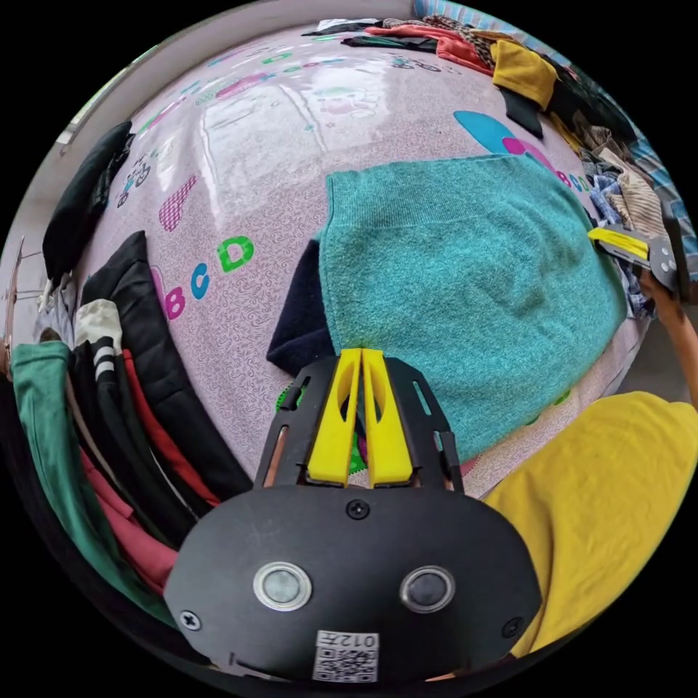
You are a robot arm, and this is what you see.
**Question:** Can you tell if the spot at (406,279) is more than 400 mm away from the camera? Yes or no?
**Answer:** No

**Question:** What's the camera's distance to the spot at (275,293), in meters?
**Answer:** 0.184

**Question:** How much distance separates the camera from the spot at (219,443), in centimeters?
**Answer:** 20.6

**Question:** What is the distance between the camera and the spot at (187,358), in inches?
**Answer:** 8.2

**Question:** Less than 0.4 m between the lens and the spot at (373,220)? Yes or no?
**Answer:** Yes

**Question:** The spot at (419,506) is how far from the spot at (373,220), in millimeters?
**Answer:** 197

